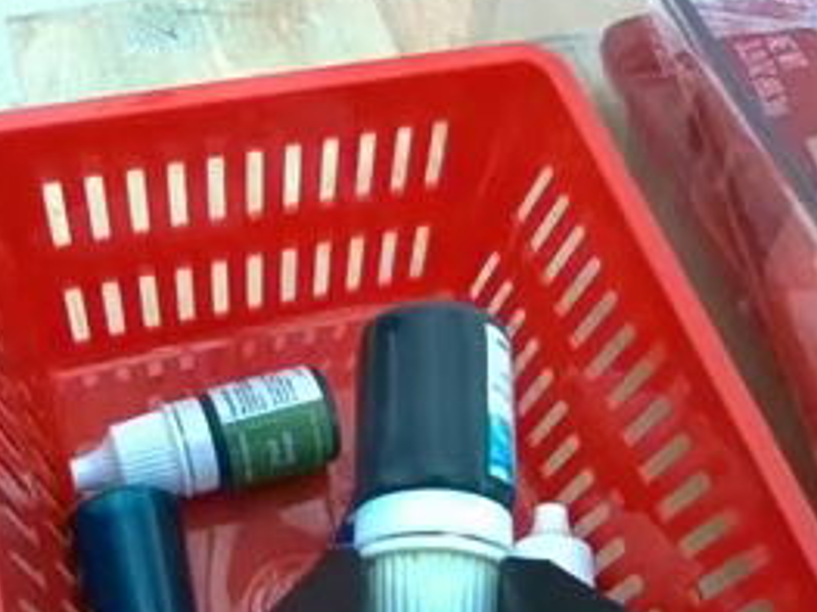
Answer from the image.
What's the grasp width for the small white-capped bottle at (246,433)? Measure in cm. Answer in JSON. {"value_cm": 1.7}
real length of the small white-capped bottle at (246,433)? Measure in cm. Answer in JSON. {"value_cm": 5.0}
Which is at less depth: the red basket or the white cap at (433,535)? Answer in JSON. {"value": "white cap"}
